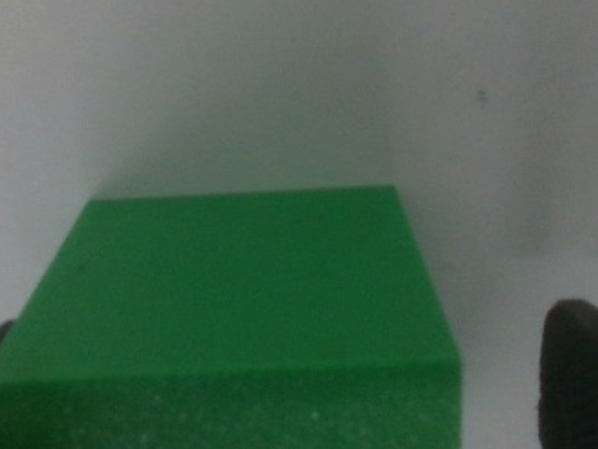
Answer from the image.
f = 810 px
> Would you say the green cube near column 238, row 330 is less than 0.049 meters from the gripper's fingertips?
yes
